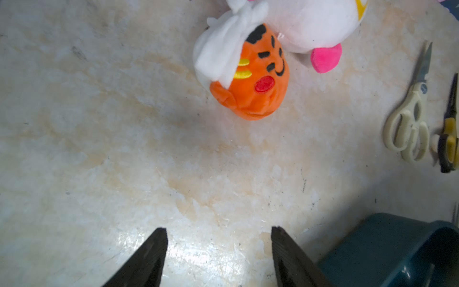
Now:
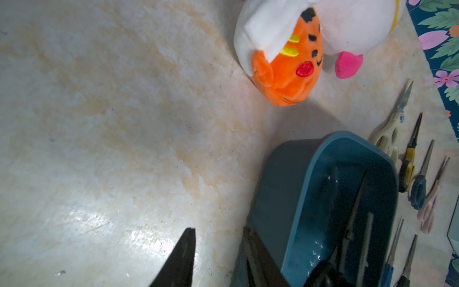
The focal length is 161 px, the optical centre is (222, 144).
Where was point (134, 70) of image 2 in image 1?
[121, 122]
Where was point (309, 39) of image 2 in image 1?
[260, 56]
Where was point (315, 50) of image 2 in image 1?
[272, 63]
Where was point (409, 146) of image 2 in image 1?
[446, 116]
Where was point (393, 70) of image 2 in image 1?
[400, 38]
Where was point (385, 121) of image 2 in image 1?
[402, 97]
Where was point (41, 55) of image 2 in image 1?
[51, 131]
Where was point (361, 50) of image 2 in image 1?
[334, 42]
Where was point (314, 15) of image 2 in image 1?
[265, 31]
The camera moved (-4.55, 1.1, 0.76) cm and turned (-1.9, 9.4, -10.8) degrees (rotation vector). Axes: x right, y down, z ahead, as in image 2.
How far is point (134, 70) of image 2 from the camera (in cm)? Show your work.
In image 1: (121, 122)
Lens distortion: small
Without the rotation = (121, 122) rotated by (1.9, -9.4, 10.8) degrees = (86, 90)
Disparity in x = 86 − 134 = -48 px
Pixels from centre = 86 − 222 = -136 px
Depth = (focal length × move right − pixels from centre × move ahead) ÷ disparity = (161 × (-4.55) − (-136) × 0.76) ÷ (-48) = (-732.55 − (-103.36)) ÷ (-48) = -629.19 ÷ (-48) = 13.1 cm
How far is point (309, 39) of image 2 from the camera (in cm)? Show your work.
In image 1: (260, 56)
Lens distortion: small, but non-square pixels can throw off triangulation
Depth by eye ≈ 12.4 cm
